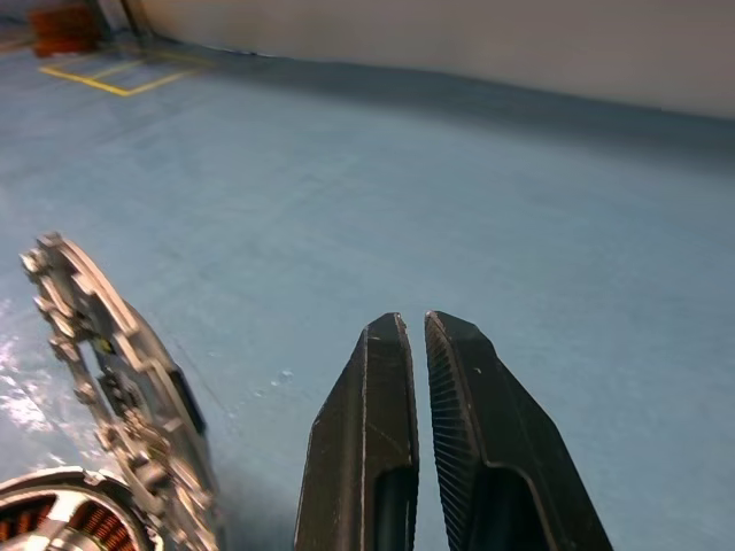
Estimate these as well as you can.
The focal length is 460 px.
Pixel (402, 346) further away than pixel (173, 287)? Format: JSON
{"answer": false}
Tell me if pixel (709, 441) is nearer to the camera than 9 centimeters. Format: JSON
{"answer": false}
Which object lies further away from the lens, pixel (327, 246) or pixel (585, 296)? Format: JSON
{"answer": "pixel (327, 246)"}
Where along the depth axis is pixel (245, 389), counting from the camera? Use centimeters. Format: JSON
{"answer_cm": 22.7}
